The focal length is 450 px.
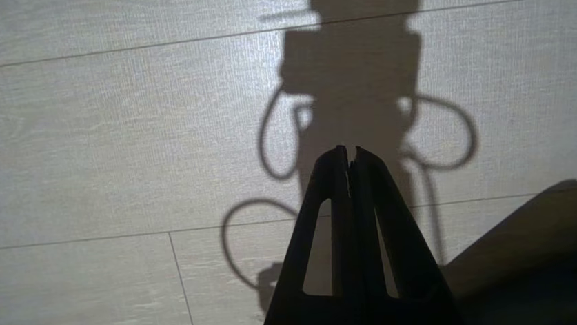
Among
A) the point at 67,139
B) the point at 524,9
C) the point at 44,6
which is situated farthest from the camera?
the point at 67,139

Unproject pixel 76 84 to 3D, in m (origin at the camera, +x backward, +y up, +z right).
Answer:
(-0.458, 0.077, -0.210)

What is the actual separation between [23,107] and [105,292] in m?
0.223

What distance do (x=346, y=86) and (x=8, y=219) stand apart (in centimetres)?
40.1

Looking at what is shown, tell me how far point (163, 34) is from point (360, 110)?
202 mm

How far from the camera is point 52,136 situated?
47.7 centimetres

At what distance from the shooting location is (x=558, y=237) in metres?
0.473

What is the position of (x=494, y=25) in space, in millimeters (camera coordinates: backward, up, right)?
(-414, 127, 192)

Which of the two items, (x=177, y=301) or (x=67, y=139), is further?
(x=177, y=301)

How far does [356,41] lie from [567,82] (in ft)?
0.688

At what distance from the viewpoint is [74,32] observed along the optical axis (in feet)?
1.452

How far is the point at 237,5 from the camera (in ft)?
1.395

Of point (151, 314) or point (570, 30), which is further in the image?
point (151, 314)

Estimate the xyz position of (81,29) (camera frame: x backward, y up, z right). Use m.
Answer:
(-0.441, 0.127, -0.196)

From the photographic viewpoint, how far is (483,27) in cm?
41.6

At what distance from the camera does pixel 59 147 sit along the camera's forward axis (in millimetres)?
479

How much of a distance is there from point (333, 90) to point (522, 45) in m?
0.182

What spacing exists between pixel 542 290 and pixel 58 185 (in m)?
0.525

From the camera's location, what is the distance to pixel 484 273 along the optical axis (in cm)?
49.1

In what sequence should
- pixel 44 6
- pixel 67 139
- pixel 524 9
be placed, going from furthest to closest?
pixel 67 139 → pixel 44 6 → pixel 524 9

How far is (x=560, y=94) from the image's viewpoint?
429 mm

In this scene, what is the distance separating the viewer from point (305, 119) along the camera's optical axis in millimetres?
453

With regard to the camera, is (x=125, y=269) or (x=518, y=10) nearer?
(x=518, y=10)
